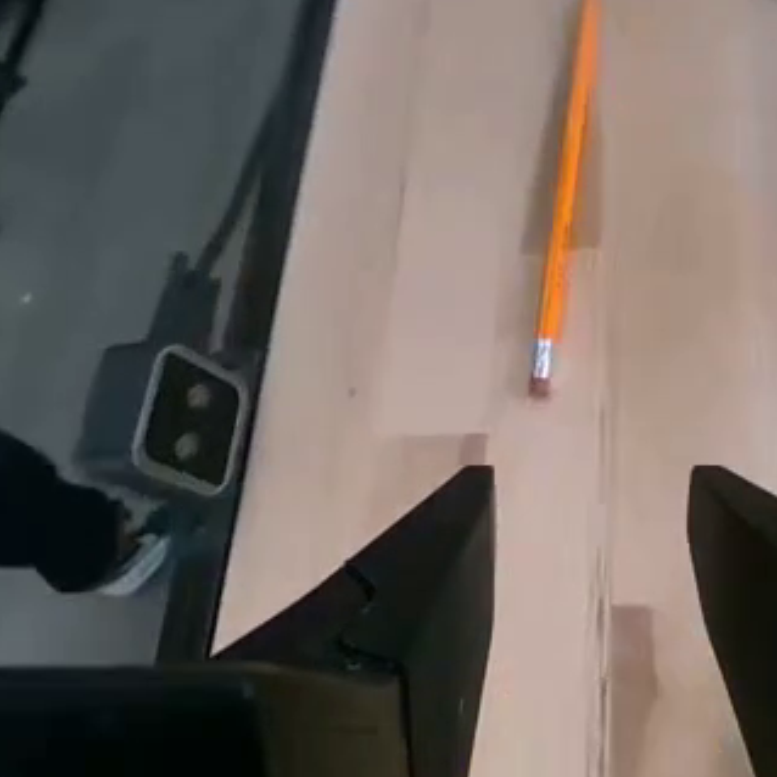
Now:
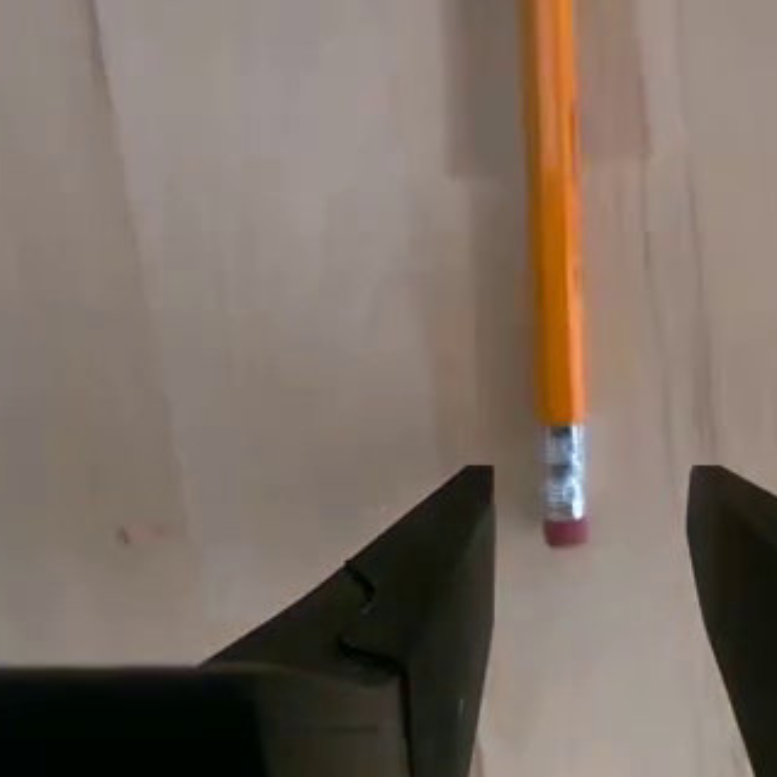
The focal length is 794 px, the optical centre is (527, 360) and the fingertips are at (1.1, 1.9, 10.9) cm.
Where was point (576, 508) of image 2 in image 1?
[545, 372]
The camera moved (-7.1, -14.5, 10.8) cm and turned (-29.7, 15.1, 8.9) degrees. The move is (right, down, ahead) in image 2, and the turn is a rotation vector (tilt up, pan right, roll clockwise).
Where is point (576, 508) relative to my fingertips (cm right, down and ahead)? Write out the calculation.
Match in image 1: (545, 372)
Lens distortion: small
Without the rotation = (545, 372) rotated by (29.7, -15.1, -8.9) degrees = (280, -70)
Parallax in y = -70 − 508 = -578 px
Pixels from centre = -70 − 360 = -430 px
Depth = (focal length × move down − pixels from centre × move ahead) / parallax = (794 × (-14.5) − (-430) × 10.8) / (-578) = (-11513 − (-4644)) / (-578) = -6869 / (-578) = 11.9 cm
Right of the camera = (x − centre x) × depth / focal length = (576 − 527) × 11.9 / 794 = 0.7 cm
Down from the camera = (y − centre y) × depth / focal length = (508 − 360) × 11.9 / 794 = 2.2 cm
From the fingertips = (right, down, depth) − fingertips = (0.7, 2.2, 11.9) − (1.1, 1.9, 10.9) = (-0.4, 0.3, 1.0) cm
Between the fingers? maybe
